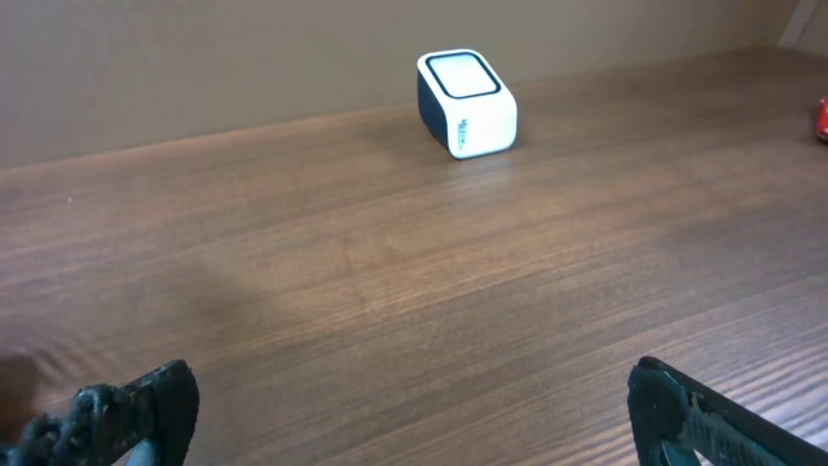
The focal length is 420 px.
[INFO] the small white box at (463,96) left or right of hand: right
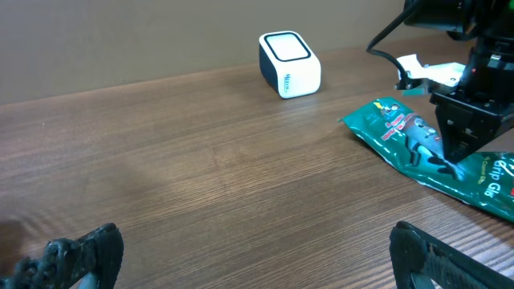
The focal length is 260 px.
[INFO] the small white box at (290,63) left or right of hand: right
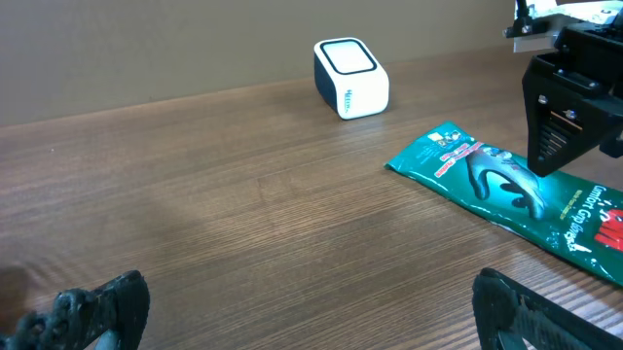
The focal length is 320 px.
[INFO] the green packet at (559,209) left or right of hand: right
